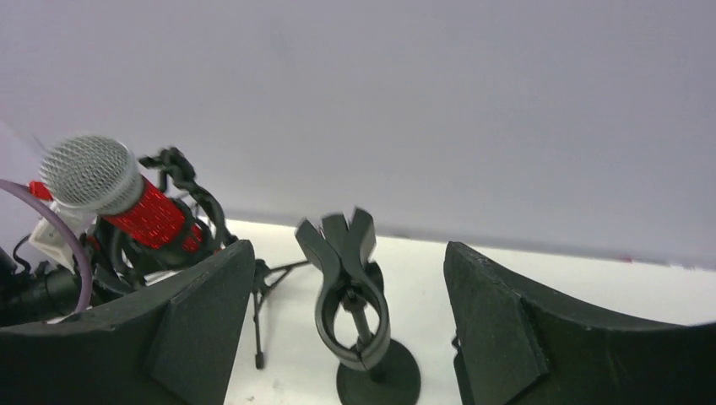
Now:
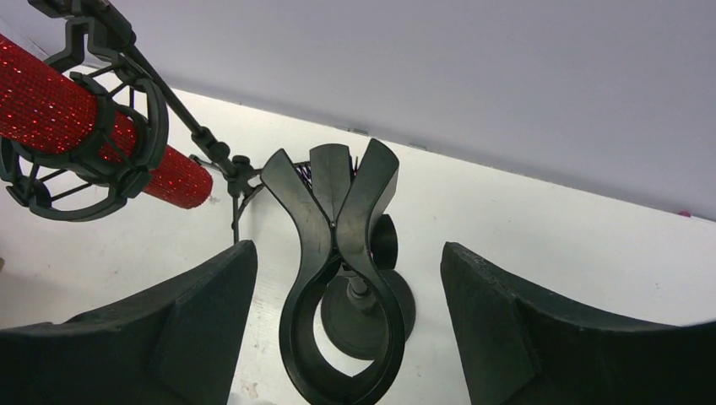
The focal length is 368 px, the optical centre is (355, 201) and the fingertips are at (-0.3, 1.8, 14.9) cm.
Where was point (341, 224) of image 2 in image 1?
[344, 254]
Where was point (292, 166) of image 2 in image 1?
[313, 227]
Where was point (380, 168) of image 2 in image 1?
[362, 223]
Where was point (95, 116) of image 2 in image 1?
[183, 220]
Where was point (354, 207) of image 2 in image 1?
[351, 245]
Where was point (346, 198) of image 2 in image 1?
[345, 241]
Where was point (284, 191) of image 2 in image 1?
[308, 244]
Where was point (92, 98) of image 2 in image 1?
[181, 209]
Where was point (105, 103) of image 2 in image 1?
[188, 212]
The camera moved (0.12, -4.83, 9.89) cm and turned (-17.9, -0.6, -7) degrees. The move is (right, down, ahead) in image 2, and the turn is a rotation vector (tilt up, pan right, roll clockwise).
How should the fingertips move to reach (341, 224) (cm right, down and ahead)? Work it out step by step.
In image 1: (344, 254)
Lens distortion: small
Without the rotation = (344, 254) rotated by (17.9, 0.6, 7) degrees = (349, 137)
Shift in y = 137 - 224 = -87 px
Pixels from centre = 137 - 201 = -64 px
Depth = (focal length * move down - pixels from centre * move ahead) / shift = (368 * (-4.83) - (-64) * 9.89) / (-87) = (-1777.44 - (-632.96)) / (-87) = -1144.48 / (-87) = 13.2 cm
Right of the camera = (x - centre x) * depth / focal length = (341 - 355) * 13.2 / 368 = -0.5 cm
Down from the camera = (y - centre y) * depth / focal length = (224 - 201) * 13.2 / 368 = 0.8 cm
Offset = (right, down, depth) - fingertips = (-0.5, 0.8, 13.2) - (-0.3, 1.8, 14.9) = (-0.2, -1.0, -1.7) cm
Between the fingers? no
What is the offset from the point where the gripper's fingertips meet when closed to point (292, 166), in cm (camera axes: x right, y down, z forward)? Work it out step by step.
In image 1: (313, 227)
Lens distortion: small
Without the rotation = (313, 227) rotated by (17.9, 0.6, 7) degrees = (320, 105)
Shift in y = 105 - 166 = -61 px
Pixels from centre = 105 - 201 = -96 px
Depth = (focal length * move down - pixels from centre * move ahead) / shift = (368 * (-4.83) - (-96) * 9.89) / (-61) = (-1777.44 - (-949.44)) / (-61) = -828 / (-61) = 13.6 cm
Right of the camera = (x - centre x) * depth / focal length = (292 - 355) * 13.6 / 368 = -2.3 cm
Down from the camera = (y - centre y) * depth / focal length = (166 - 201) * 13.6 / 368 = -1.3 cm
Offset = (right, down, depth) - fingertips = (-2.3, -1.3, 13.6) - (-0.3, 1.8, 14.9) = (-2.0, -3.1, -1.3) cm
Between the fingers? no
